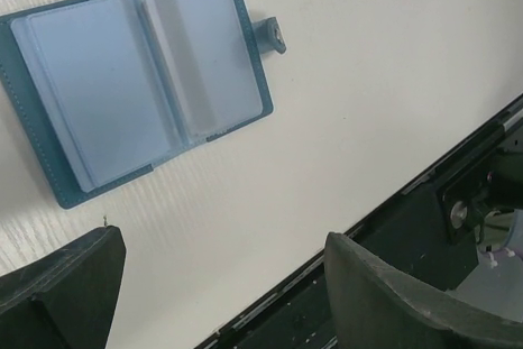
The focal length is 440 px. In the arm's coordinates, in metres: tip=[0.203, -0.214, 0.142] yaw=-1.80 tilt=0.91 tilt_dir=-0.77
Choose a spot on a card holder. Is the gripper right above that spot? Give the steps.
Card holder: pixel (139, 73)
Where the gripper would land: (109, 189)
Offset right in the picture ~ 0.018 m
Offset up in the picture ~ 0.067 m
Picture right, in the arm's axes = (cos(yaw), sin(yaw)) = (cos(-1.80), sin(-1.80)) = (-0.227, -0.974)
Picture up, in the arm's axes = (-sin(yaw), cos(yaw)) = (0.974, -0.227)
Move = offset right * picture right + offset up * picture up = 0.018 * (-0.227, -0.974) + 0.067 * (0.974, -0.227) = (0.061, -0.033) m
New position = tip + move = (0.203, -0.214) + (0.061, -0.033) = (0.264, -0.247) m
Length of the move = sqrt(0.061**2 + (-0.033)**2) = 0.069 m
Lined up (within 0.02 m)? 0.069 >= 0.02, so no
